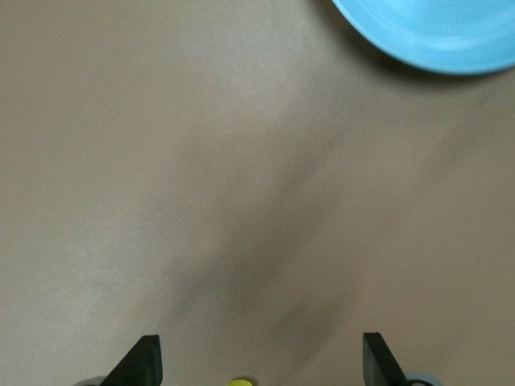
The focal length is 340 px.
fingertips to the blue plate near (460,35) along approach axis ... 62 millimeters
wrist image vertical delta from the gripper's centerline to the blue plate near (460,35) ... up 163 millimeters
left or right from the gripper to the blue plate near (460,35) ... right
